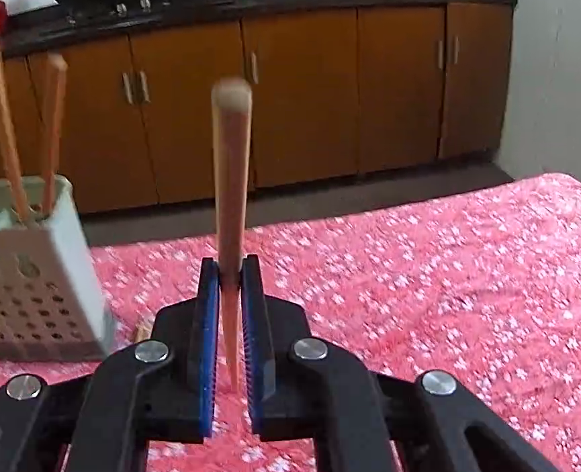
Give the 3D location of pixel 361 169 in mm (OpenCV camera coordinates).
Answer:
(293, -266, 1678)

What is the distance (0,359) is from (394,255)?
0.386 meters

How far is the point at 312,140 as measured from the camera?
1542 mm

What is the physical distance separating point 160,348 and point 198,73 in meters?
1.365

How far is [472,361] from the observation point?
301mm

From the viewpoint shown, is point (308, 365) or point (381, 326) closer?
point (308, 365)

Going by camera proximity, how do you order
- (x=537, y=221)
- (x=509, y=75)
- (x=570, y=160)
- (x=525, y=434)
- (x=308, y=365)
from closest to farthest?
1. (x=308, y=365)
2. (x=525, y=434)
3. (x=537, y=221)
4. (x=570, y=160)
5. (x=509, y=75)

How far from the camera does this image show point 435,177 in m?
1.748

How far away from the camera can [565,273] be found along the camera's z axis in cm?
37.0

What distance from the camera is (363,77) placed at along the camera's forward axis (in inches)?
56.39

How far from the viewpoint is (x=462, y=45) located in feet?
4.702

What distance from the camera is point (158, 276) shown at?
0.389 metres

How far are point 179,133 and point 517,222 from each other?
1.219 m

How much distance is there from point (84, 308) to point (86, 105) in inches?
48.34

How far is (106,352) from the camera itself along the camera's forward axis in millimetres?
306

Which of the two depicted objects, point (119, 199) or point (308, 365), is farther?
point (119, 199)

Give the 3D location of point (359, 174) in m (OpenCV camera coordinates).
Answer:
(0.299, -0.258, 1.771)
